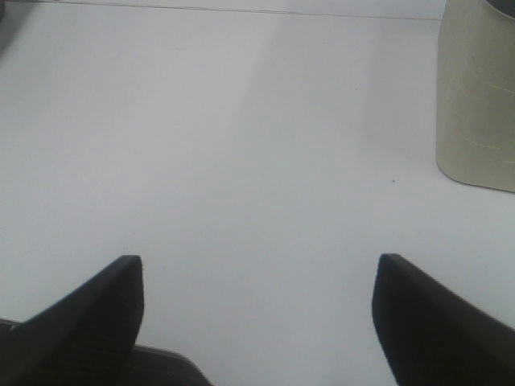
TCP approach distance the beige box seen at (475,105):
26.6 cm
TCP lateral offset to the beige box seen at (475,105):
right by 20.5 cm
